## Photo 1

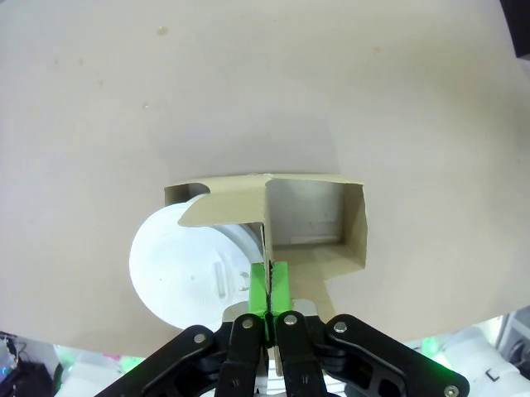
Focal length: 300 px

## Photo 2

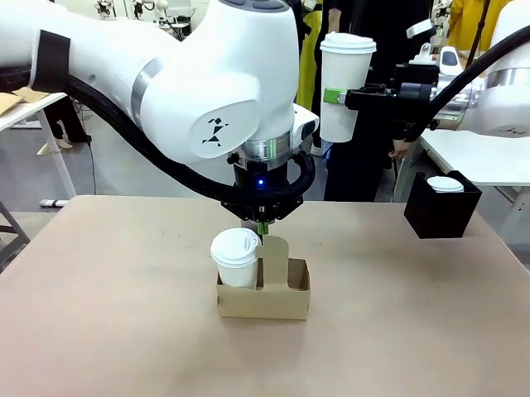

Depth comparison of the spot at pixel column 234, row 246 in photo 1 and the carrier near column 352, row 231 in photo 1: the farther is the carrier near column 352, row 231 in photo 1.
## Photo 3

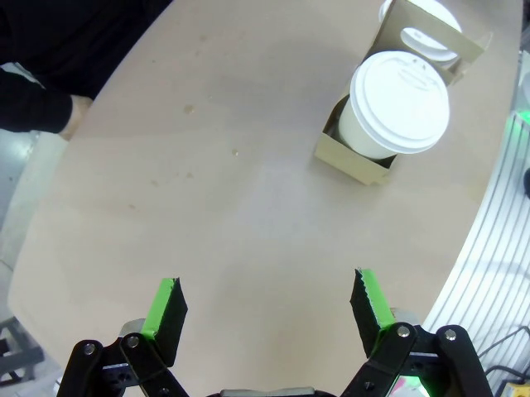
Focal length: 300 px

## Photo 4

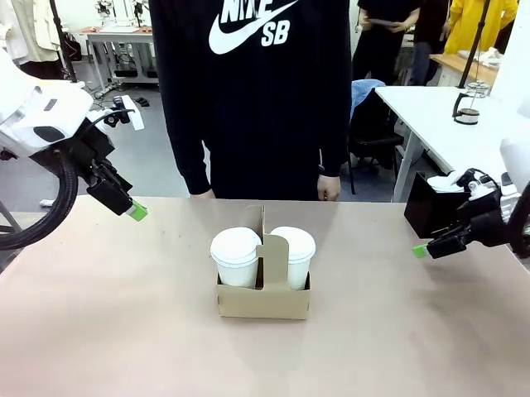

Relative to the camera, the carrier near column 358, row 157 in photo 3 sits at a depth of 0.305 m.
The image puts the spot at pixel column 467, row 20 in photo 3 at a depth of 0.406 m.
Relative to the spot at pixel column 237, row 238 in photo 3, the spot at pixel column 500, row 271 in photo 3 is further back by 0.098 m.
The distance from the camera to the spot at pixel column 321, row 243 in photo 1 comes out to 0.356 m.
